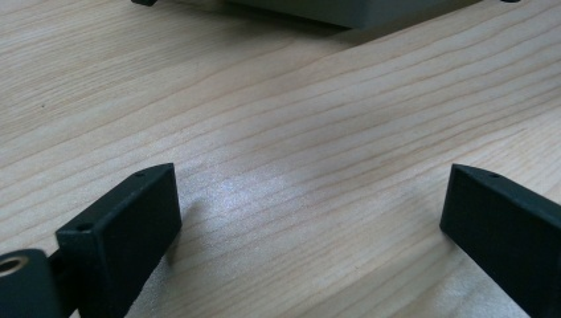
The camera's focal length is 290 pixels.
Q: Please tell me the depth of the surface at (218, 160) as seen from the camera. Use cm. Return JSON.
A: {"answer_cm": 11.5}
Q: Work out whether the surface at (363, 186) or the surface at (500, 192) is the more distant one. Return JSON.
A: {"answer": "surface at (363, 186)"}
Q: Work out how far the surface at (238, 21) is from the camera's viewpoint. Use cm. Return JSON.
A: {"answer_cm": 15.7}
Q: How much distance separates the camera from the surface at (410, 259)? Use cm. Return JSON.
A: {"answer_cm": 9.8}
Q: If you stretched a string from the surface at (363, 186) straight to the surface at (410, 259), how long would it be? Use cm. Return JSON.
A: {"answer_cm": 3.0}
Q: So how far away from us is the surface at (379, 244) in this picture? Use cm. Return JSON.
A: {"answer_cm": 10.0}
Q: Find the real distance, not the image one, between the surface at (218, 160) and the surface at (379, 244). Use cm. Return JSON.
A: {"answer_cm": 6.8}
